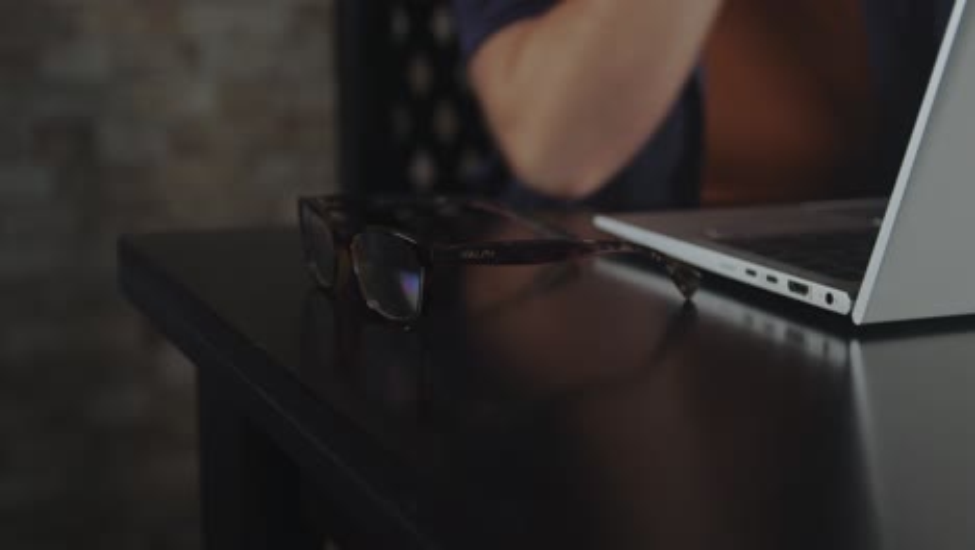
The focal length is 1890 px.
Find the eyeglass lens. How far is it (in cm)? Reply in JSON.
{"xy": [388, 273], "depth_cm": 84.6}
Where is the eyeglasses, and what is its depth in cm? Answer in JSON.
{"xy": [415, 257], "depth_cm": 84.1}
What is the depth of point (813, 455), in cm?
67.5
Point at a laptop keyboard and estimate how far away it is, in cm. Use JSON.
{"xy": [817, 251], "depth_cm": 91.4}
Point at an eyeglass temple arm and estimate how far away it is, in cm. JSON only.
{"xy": [561, 255], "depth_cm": 89.8}
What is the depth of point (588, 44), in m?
1.33
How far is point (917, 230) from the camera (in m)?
0.79
